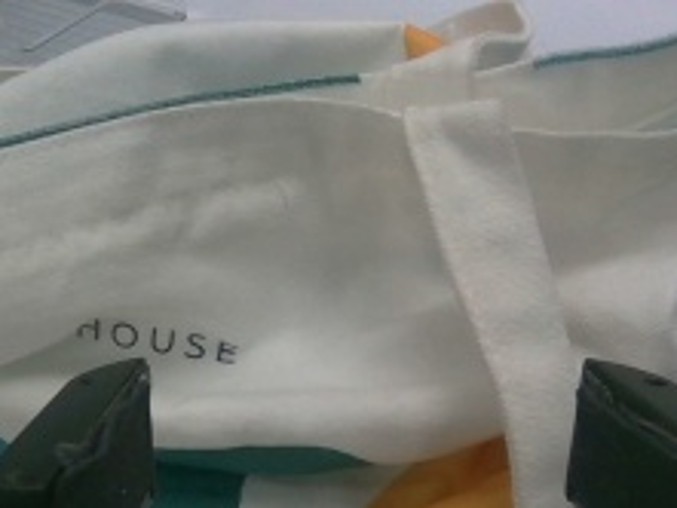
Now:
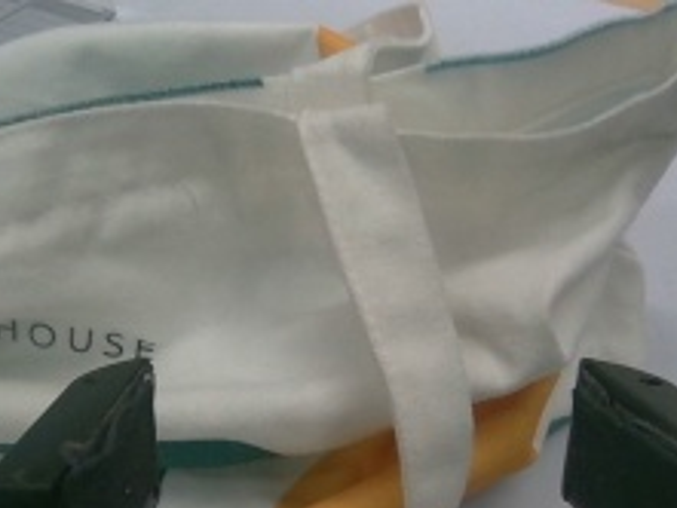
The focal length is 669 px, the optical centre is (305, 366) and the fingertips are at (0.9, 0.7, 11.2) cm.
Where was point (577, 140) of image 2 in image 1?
out of view
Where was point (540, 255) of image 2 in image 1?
[657, 260]
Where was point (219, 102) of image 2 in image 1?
[317, 98]
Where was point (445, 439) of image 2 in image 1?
[558, 452]
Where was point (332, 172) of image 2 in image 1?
[440, 171]
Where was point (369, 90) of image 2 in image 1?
[472, 86]
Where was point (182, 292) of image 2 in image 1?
[269, 293]
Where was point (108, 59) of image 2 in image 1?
[191, 58]
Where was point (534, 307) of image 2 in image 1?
[653, 315]
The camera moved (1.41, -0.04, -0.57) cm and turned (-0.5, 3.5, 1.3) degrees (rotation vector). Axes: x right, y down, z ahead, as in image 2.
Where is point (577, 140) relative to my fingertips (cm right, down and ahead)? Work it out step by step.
Same point in image 1: out of view, so can't triangulate
Depth ≈ 17.0 cm
Right of the camera = (x − centre x) × depth / focal length = (577 − 305) × 17.0 / 669 = 6.9 cm
Down from the camera = (y − centre y) × depth / focal length = (140 − 366) × 17.0 / 669 = -5.7 cm
Offset = (right, down, depth) − fingertips = (6.9, -5.7, 17.0) − (0.9, 0.7, 11.2) = (6.0, -6.4, 5.8) cm
Between the fingers? no
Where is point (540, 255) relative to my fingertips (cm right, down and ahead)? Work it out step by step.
Same point in image 1: (657, 260)
Lens distortion: small
Without the rotation = (657, 260) rotated by (0.5, -3.5, -1.3) degrees = (604, 250)
Parallax in x = 604 − 540 = 64 px
Pixels from centre = 604 − 305 = 299 px
Depth = (focal length × move right − pixels from centre × move ahead) / parallax = (669 × 1.41 − 299 × (-0.57)) / 64 = (943.29 − (-170.43)) / 64 = 1113.72 / 64 = 17.4 cm
Right of the camera = (x − centre x) × depth / focal length = (540 − 305) × 17.4 / 669 = 6.1 cm
Down from the camera = (y − centre y) × depth / focal length = (255 − 366) × 17.4 / 669 = -2.9 cm
Offset = (right, down, depth) − fingertips = (6.1, -2.9, 17.4) − (0.9, 0.7, 11.2) = (5.2, -3.6, 6.2) cm
Between the fingers? no
